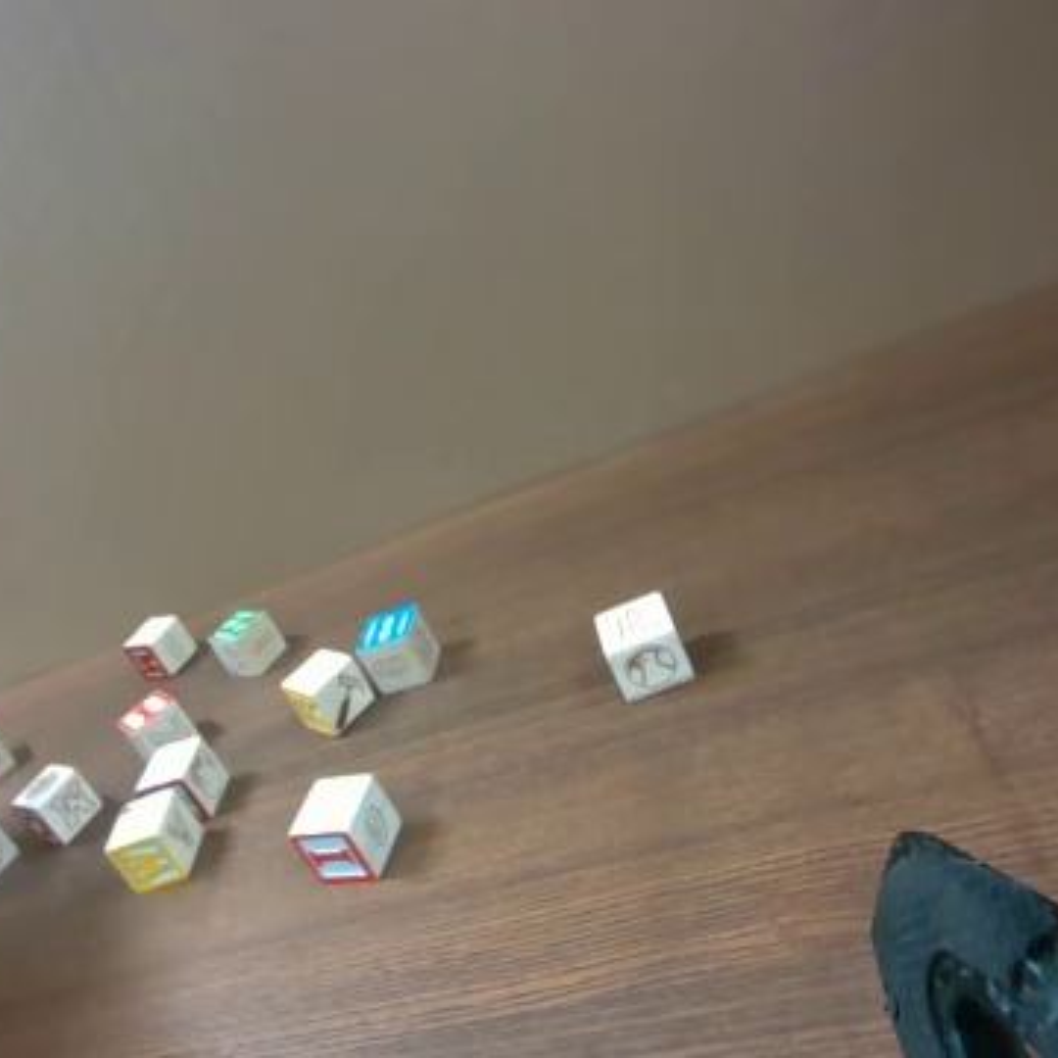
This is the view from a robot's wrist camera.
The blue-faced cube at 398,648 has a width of 1.4 inches.
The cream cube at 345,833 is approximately 1.5 inches in width.
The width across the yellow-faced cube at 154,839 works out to 1.6 inches.
